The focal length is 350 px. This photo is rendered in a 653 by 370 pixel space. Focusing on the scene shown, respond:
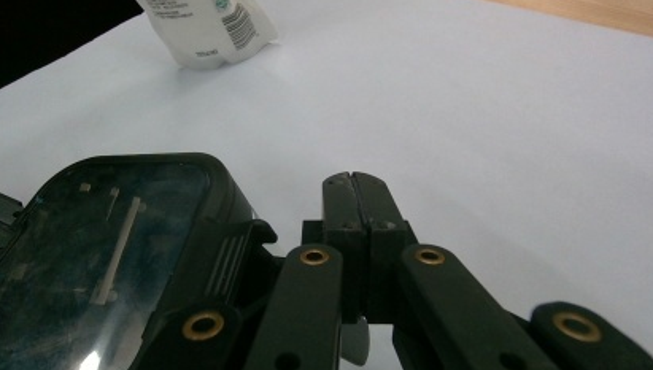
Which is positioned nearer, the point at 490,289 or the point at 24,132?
the point at 490,289

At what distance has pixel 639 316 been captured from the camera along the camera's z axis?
0.425ft

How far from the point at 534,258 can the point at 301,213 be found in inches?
4.49

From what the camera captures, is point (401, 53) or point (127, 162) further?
point (401, 53)

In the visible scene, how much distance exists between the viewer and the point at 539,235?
0.16 m

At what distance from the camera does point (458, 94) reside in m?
0.22

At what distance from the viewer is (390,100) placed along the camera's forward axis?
0.766 ft

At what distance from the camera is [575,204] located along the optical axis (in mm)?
161

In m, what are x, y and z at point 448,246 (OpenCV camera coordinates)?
(0.057, 0.029, 0.162)

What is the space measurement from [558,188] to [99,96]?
378mm

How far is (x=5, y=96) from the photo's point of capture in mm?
374

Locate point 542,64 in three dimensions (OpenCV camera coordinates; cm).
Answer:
(14.0, -7.8, 22.4)

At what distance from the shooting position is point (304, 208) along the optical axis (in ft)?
0.64

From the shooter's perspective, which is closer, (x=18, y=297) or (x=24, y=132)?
(x=18, y=297)

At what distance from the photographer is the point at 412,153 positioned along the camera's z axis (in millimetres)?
202

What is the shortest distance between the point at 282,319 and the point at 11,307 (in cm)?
9.0

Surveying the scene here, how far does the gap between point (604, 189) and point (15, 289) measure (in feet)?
0.76
